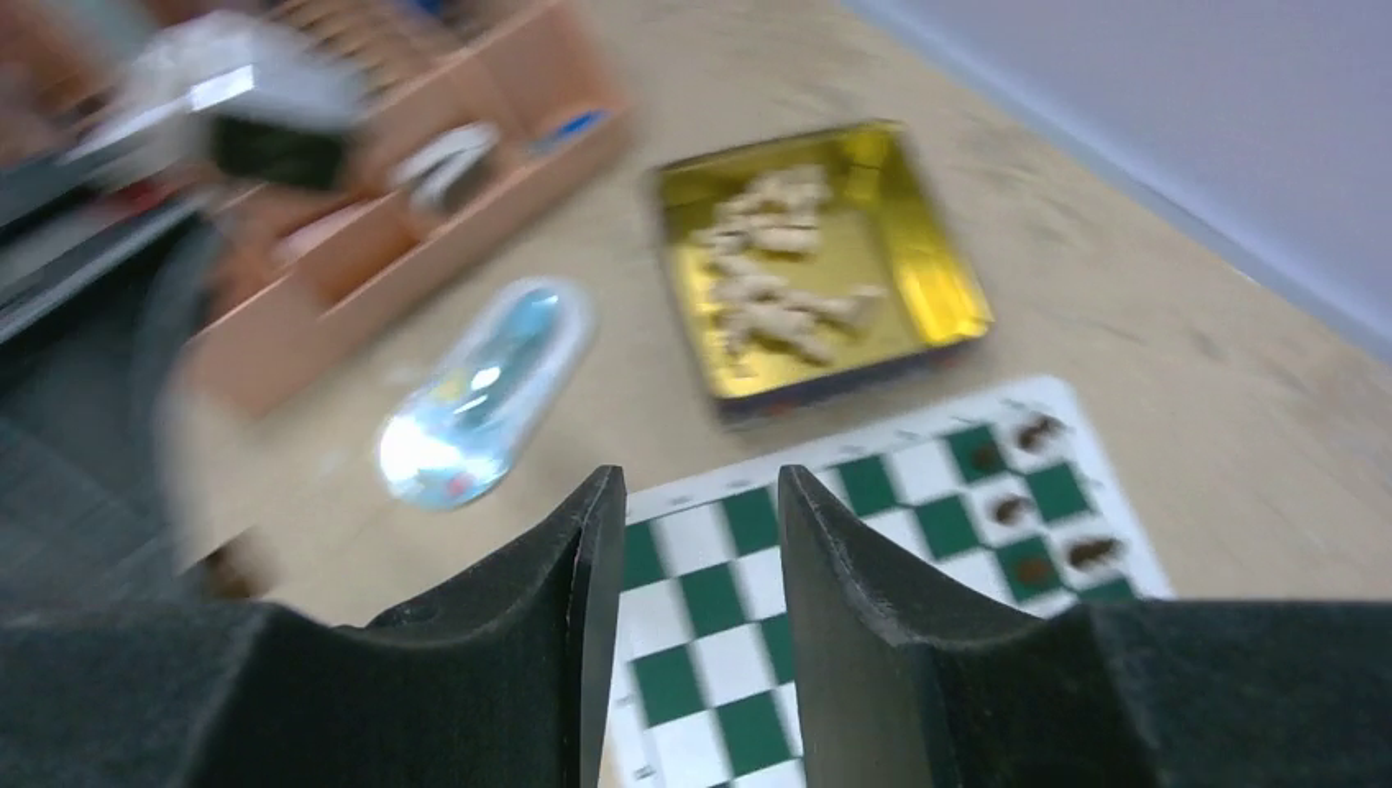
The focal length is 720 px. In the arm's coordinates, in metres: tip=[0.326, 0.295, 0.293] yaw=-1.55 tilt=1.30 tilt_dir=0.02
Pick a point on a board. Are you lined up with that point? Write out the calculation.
Board: at (924, 471)
Where the gripper would land if it went straight down: (706, 626)
Gap right in the picture ≈ 0.135 m
Gap up in the picture ≈ 0.090 m
Picture right, in the arm's axes = (cos(yaw), sin(yaw)) = (cos(-1.55), sin(-1.55)) = (0.021, -1.000)
Picture up, in the arm's axes = (-sin(yaw), cos(yaw)) = (1.000, 0.021)
Move = gap right * picture right + gap up * picture up = 0.135 * (0.021, -1.000) + 0.090 * (1.000, 0.021) = (0.093, -0.133) m
New position = tip + move = (0.326, 0.295) + (0.093, -0.133) = (0.419, 0.162) m
Distance to move = sqrt(0.093^2 + (-0.133)^2) = 0.162 m
Lined up (within 0.02 m)? 0.162 >= 0.02, so no
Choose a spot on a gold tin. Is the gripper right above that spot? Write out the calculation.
Gold tin: at (887, 247)
Where the gripper would land if it went straight down: (706, 626)
Gap right in the picture ≈ 0.127 m
Gap up in the picture ≈ 0.251 m
Picture right, in the arm's axes = (cos(yaw), sin(yaw)) = (cos(-1.55), sin(-1.55)) = (0.021, -1.000)
Picture up, in the arm's axes = (-sin(yaw), cos(yaw)) = (1.000, 0.021)
Move = gap right * picture right + gap up * picture up = 0.127 * (0.021, -1.000) + 0.251 * (1.000, 0.021) = (0.254, -0.122) m
New position = tip + move = (0.326, 0.295) + (0.254, -0.122) = (0.580, 0.173) m
Distance to move = sqrt(0.254^2 + (-0.122)^2) = 0.282 m
Lined up (within 0.02 m)? 0.282 >= 0.02, so no
